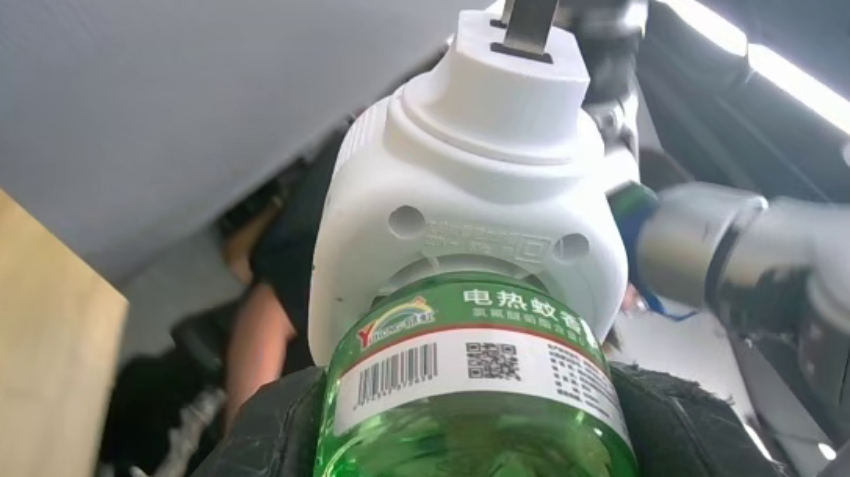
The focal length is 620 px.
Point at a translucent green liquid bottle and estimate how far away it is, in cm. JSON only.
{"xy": [473, 454], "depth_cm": 7.4}
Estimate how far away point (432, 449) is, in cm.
7.3
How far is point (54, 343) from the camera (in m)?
0.375
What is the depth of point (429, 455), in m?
0.074
